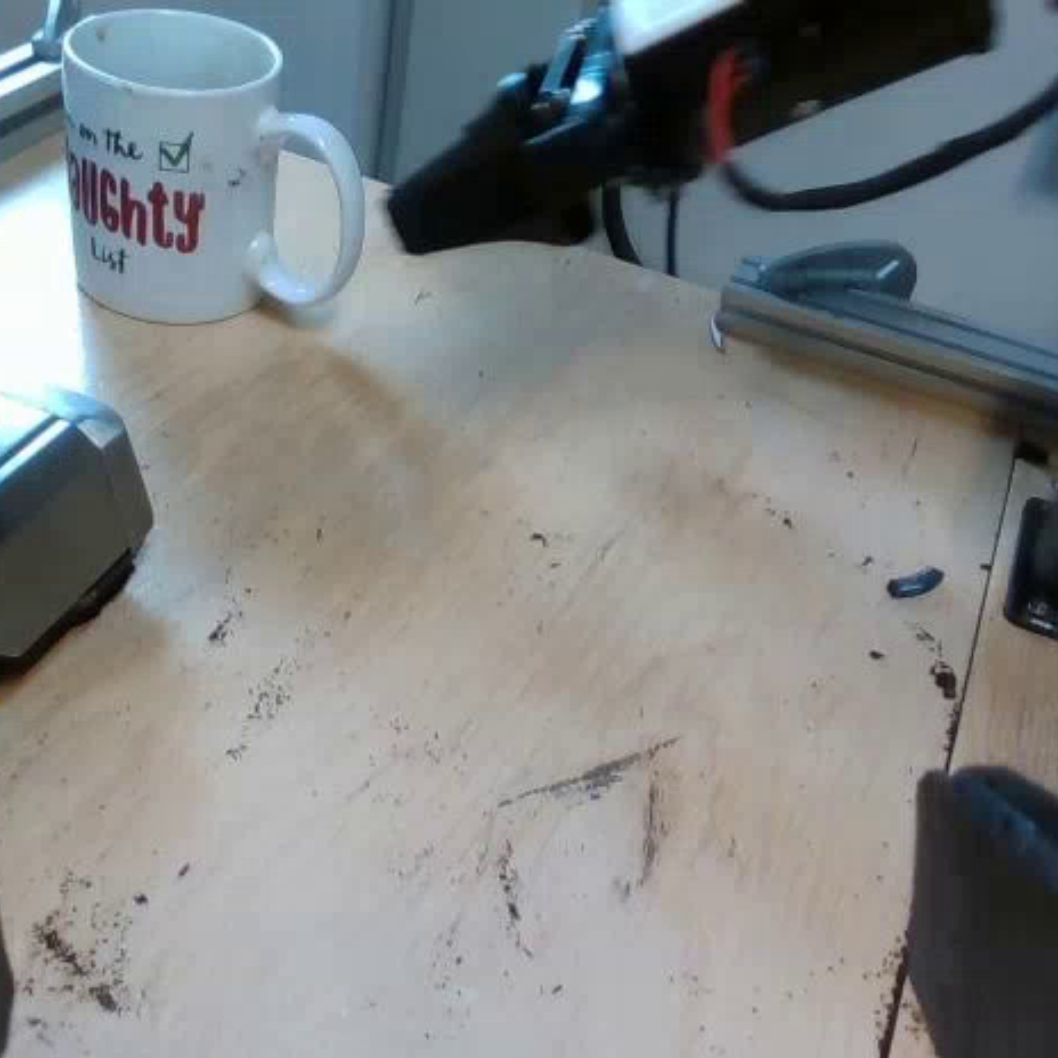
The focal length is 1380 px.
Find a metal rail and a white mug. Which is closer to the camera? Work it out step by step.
Metal rail: pixel (908, 343), depth ≈ 57.6 cm
White mug: pixel (174, 165), depth ≈ 50.8 cm
Compare the depths: 50.8 < 57.6
Answer: white mug
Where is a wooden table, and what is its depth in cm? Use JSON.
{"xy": [543, 685], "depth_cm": 42.3}
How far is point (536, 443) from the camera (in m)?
0.523
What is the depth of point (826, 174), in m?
1.359
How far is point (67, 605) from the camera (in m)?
0.400
